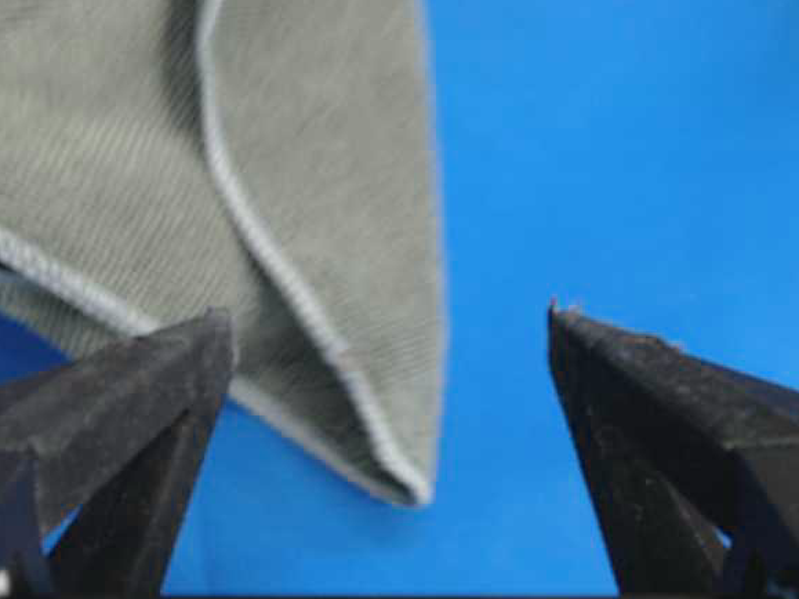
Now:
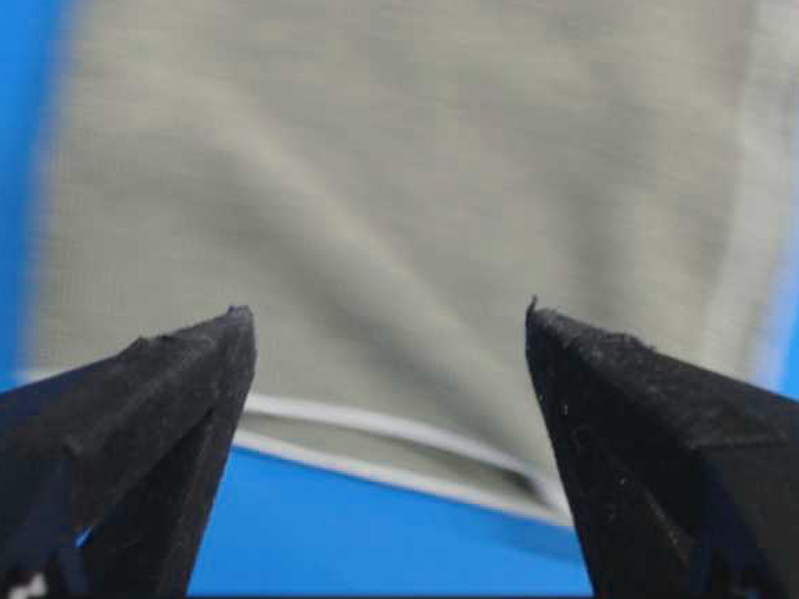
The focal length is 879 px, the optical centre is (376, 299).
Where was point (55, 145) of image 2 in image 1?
out of view
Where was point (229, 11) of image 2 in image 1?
out of view
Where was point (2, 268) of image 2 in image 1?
out of view
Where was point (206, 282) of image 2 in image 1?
out of view
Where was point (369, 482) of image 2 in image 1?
out of view
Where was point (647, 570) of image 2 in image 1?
on the gripper
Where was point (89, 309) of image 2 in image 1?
out of view
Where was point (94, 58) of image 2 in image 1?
out of view
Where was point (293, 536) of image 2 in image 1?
out of view
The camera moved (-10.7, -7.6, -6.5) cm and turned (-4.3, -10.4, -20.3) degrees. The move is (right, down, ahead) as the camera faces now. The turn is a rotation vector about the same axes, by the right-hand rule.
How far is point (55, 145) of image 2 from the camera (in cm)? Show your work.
In image 1: out of view, so can't triangulate
Depth: about 27.7 cm
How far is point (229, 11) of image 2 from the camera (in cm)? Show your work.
In image 1: out of view, so can't triangulate
Depth: about 28.6 cm
